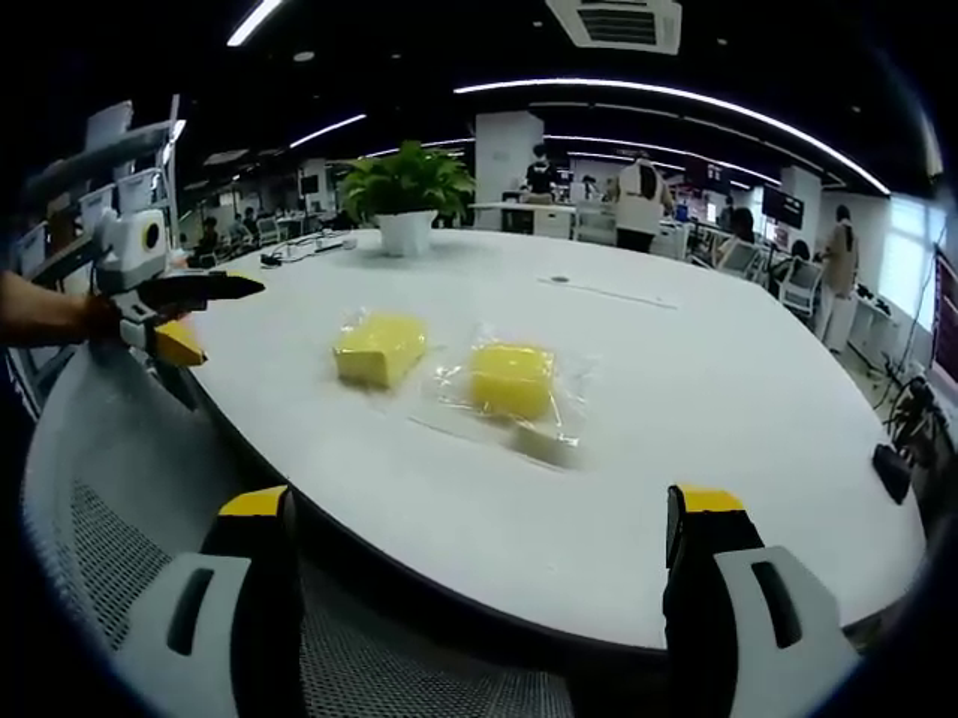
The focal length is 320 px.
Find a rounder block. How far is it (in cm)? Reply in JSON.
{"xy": [512, 377], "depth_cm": 26.4}
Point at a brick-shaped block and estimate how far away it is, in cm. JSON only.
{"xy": [380, 349], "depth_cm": 30.5}
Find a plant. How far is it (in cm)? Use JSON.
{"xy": [406, 195], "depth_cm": 73.3}
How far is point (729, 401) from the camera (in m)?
0.28
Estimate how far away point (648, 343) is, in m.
0.40
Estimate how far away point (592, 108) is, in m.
4.05
